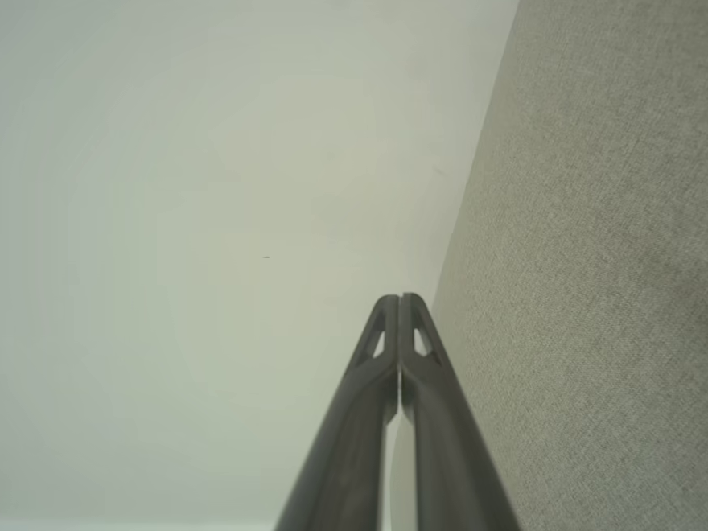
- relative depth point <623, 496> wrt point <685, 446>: 0.022m.
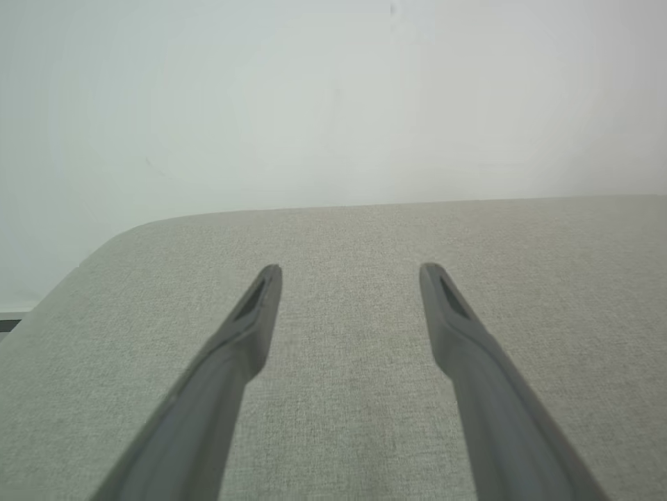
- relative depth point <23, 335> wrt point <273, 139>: -0.309m.
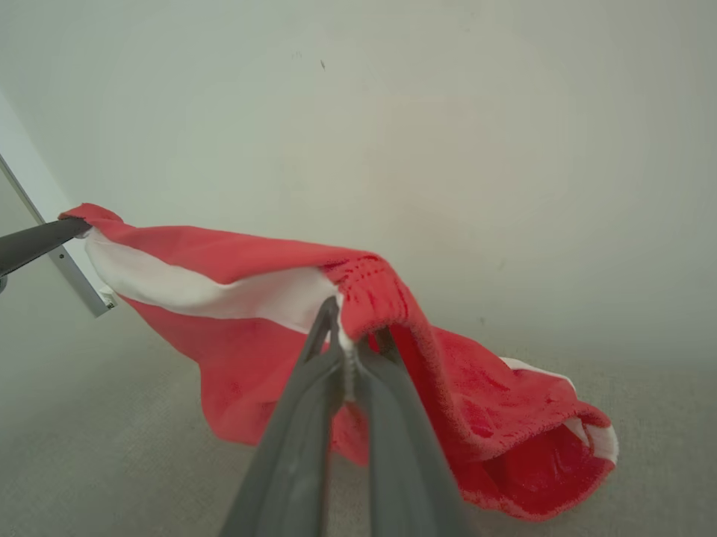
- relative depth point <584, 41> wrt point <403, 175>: -0.136m.
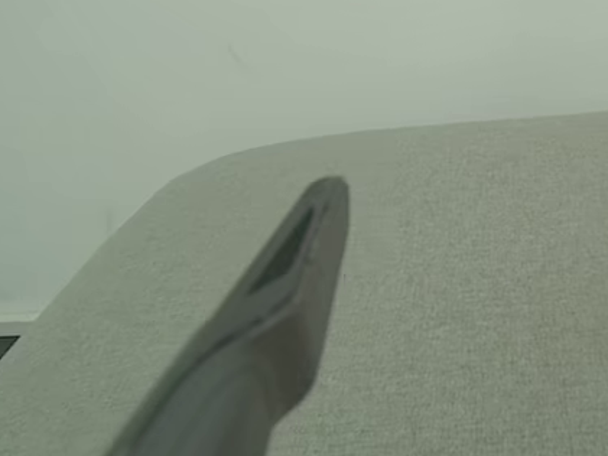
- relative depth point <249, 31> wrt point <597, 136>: 0.282m.
